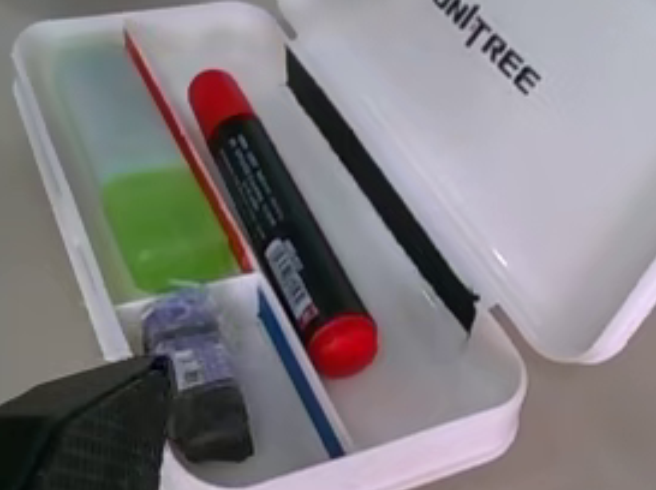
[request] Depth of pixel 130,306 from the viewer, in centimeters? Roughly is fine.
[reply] Estimated at 22 centimeters.
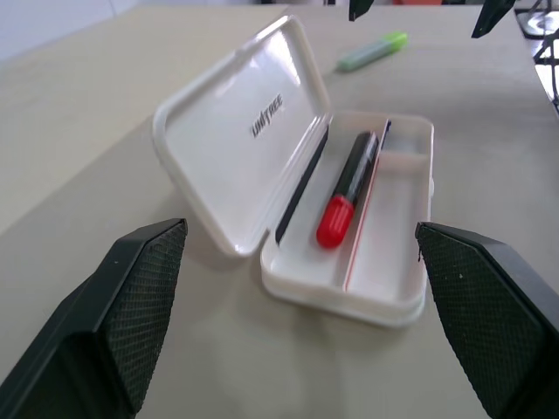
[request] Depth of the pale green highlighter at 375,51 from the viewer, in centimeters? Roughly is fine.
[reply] Estimated at 40 centimeters.
